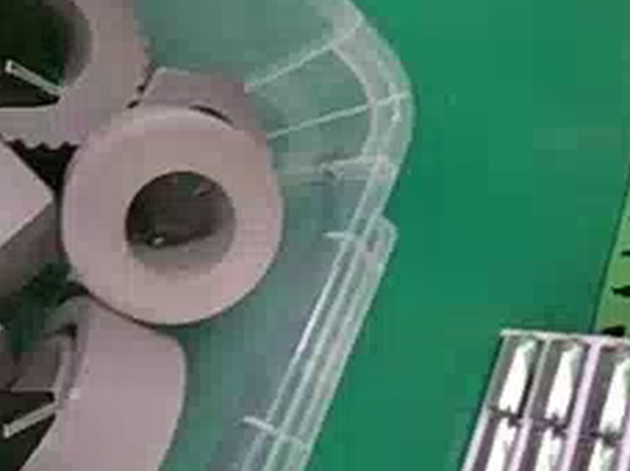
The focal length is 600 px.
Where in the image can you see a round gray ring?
(173, 217)

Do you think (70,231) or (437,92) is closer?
(70,231)

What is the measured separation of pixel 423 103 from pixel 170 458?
36.4cm

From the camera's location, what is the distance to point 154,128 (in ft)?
0.83

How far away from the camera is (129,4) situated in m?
0.30

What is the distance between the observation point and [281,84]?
332mm

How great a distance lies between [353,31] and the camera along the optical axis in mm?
282

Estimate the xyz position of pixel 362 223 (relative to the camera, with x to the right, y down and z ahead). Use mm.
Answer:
(22, -6, 281)

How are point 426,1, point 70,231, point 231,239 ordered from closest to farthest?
point 70,231, point 231,239, point 426,1

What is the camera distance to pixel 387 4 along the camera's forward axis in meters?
0.50

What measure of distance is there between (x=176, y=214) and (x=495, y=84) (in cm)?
39.7

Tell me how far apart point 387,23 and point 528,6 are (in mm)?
218

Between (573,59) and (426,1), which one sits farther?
(573,59)

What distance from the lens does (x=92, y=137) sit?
0.26 m

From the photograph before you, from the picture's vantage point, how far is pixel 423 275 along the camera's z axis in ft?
1.67

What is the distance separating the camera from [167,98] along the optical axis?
304mm

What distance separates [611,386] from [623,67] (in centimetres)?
46.1

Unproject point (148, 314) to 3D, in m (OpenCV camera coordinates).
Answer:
(-0.074, 0.035, 0.265)
